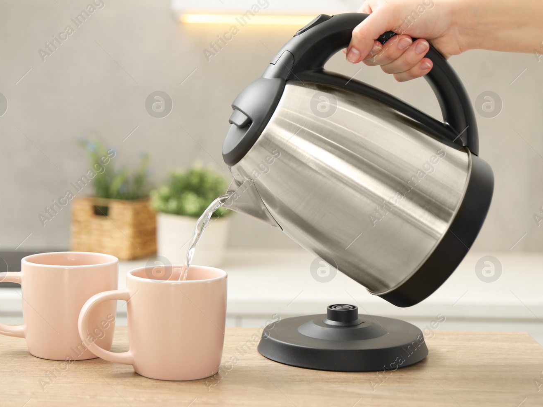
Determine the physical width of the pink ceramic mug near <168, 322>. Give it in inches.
about 4.6 inches
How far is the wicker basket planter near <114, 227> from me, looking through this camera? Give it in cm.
about 147.2 centimeters
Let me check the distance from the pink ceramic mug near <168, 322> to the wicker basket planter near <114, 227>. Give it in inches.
about 31.8 inches
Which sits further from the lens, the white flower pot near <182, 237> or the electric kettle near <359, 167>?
the white flower pot
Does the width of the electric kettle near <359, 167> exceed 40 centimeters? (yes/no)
no
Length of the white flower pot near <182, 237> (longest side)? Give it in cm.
about 11.7 centimeters
